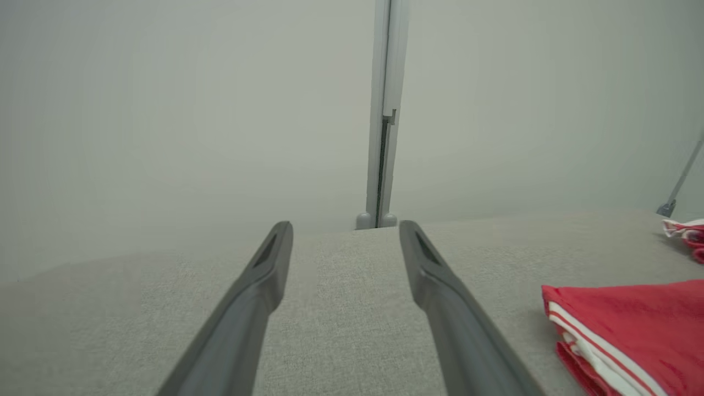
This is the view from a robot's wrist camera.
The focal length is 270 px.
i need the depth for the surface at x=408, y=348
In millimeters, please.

About 211 mm from the camera.

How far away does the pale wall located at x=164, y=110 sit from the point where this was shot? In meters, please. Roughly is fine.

Roughly 0.54 m.

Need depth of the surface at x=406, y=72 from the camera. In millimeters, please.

That's 583 mm.

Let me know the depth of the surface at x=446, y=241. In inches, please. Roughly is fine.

It's about 14 in away.

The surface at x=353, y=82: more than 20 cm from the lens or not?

yes

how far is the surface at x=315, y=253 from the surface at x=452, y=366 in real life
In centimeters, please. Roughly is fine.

They're about 29 cm apart.

